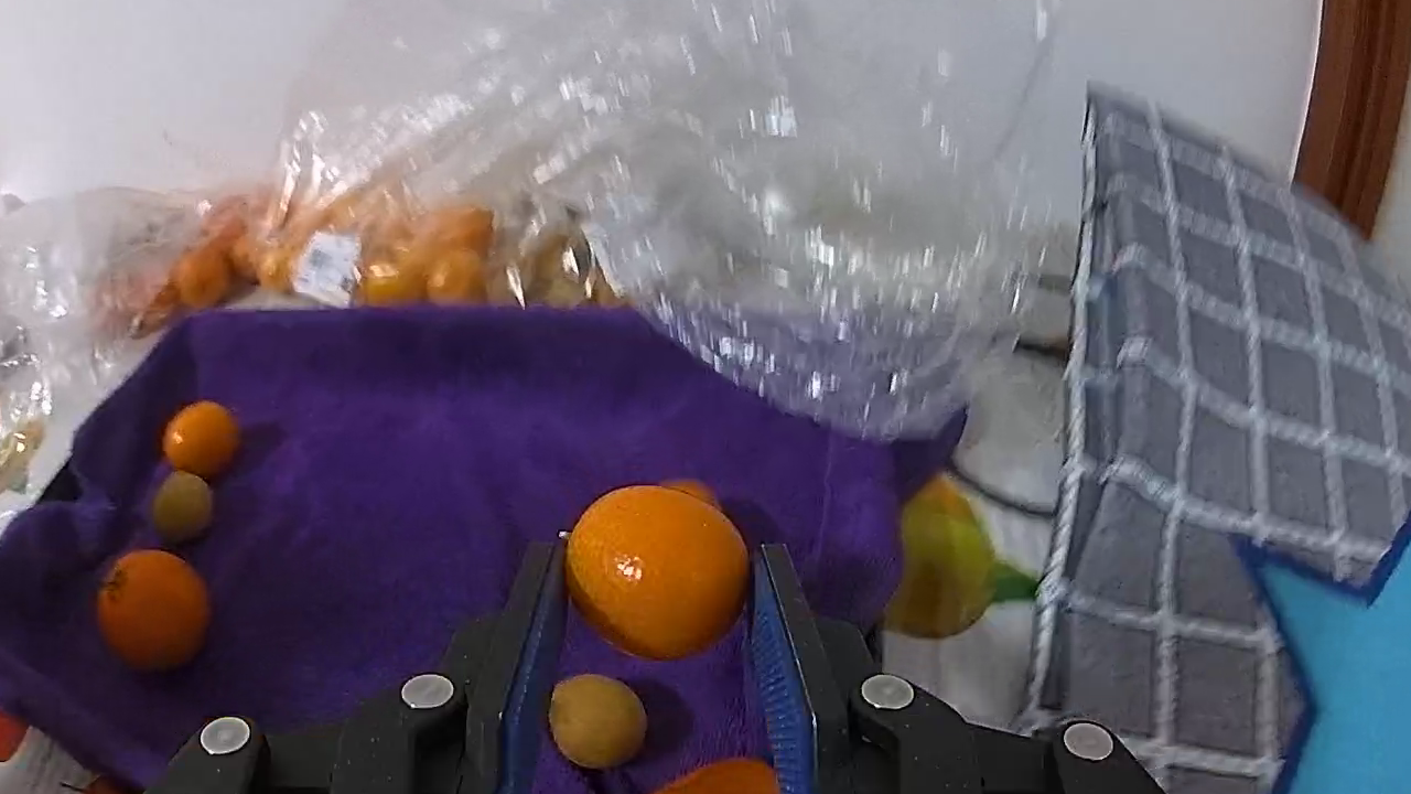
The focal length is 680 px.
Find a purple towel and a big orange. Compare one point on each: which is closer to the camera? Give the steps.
Purple towel: at (408, 453), depth ~ 25.2 cm
Big orange: at (653, 557), depth ~ 10.9 cm
Comparison: 10.9 < 25.2
Closer to the camera: big orange
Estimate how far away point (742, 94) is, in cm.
25.1
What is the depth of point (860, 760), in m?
0.069
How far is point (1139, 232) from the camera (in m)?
0.206
